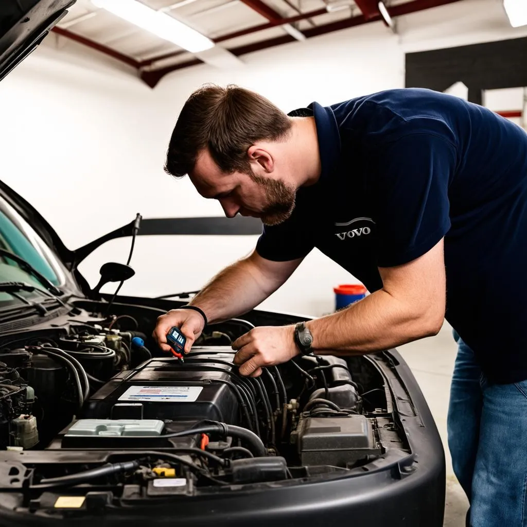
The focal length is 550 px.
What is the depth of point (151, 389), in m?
1.359
